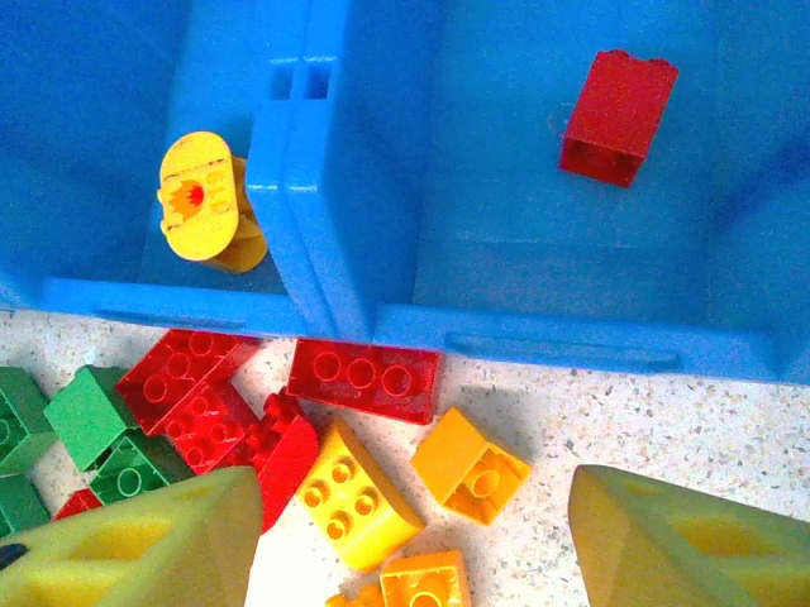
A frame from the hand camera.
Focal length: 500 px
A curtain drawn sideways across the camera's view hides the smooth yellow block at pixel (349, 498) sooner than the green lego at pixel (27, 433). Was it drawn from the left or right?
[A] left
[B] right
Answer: B
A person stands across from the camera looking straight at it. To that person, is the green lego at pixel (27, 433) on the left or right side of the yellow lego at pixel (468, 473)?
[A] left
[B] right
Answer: B
